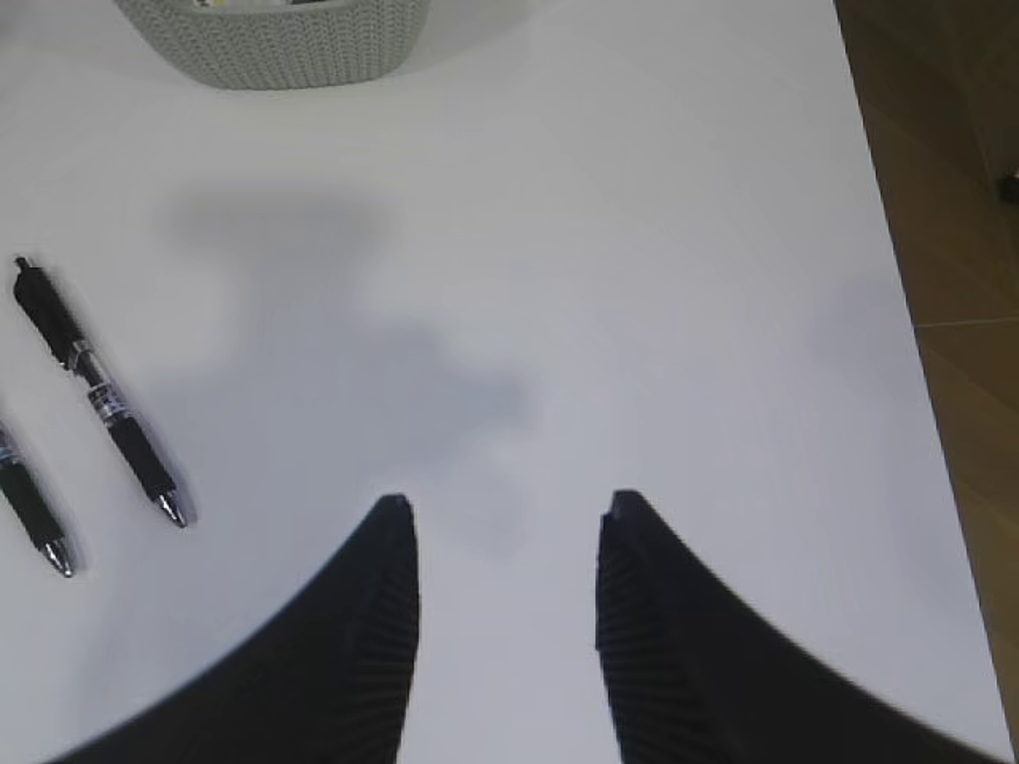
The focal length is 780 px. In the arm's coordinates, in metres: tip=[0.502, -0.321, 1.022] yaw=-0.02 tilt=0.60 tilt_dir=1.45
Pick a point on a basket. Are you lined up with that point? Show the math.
Basket: at (330, 40)
Going straight down, the gripper lands at: (460, 498)
Error right in the picture ~ -0.060 m
Error up in the picture ~ 0.205 m
Picture right, in the arm's axes = (cos(yaw), sin(yaw)) = (cos(-0.02), sin(-0.02)) = (1.000, -0.020)
Picture up, in the arm's axes = (-sin(yaw), cos(yaw)) = (0.020, 1.000)
Move = error right * picture right + error up * picture up = -0.060 * (1.000, -0.020) + 0.205 * (0.020, 1.000) = (-0.056, 0.206) m
Goal = tip + move = (0.502, -0.321) + (-0.056, 0.206) = (0.446, -0.115) m
Length of the move = sqrt((-0.056)**2 + 0.206**2) = 0.213 m
Lined up (within 0.02 m)? 0.213 >= 0.02, so no
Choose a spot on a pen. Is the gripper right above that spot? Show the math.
Pen: at (37, 295)
Going straight down, the gripper lands at: (460, 498)
Error right in the picture ~ -0.190 m
Error up in the picture ~ 0.092 m
Picture right, in the arm's axes = (cos(yaw), sin(yaw)) = (cos(-0.02), sin(-0.02)) = (1.000, -0.020)
Picture up, in the arm's axes = (-sin(yaw), cos(yaw)) = (0.020, 1.000)
Move = error right * picture right + error up * picture up = -0.190 * (1.000, -0.020) + 0.092 * (0.020, 1.000) = (-0.188, 0.096) m
Goal = tip + move = (0.502, -0.321) + (-0.188, 0.096) = (0.314, -0.225) m
Length of the move = sqrt((-0.188)**2 + 0.096**2) = 0.211 m
Lined up (within 0.02 m)? 0.211 >= 0.02, so no
